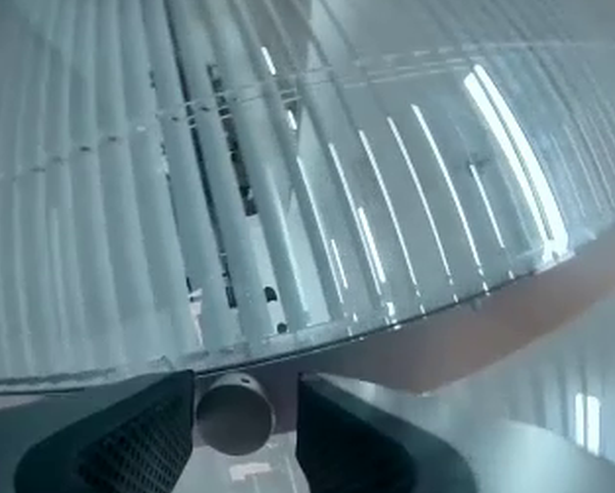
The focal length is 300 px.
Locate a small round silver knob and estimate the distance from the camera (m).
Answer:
[232, 415], 0.098 m

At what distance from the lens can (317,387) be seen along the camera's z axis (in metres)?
0.09

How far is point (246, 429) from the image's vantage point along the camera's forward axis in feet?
0.33

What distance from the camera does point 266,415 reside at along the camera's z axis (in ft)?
0.33

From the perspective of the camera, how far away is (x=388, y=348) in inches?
5.64

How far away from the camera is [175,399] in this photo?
0.266 ft

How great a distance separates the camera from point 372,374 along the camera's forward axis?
13.9 centimetres
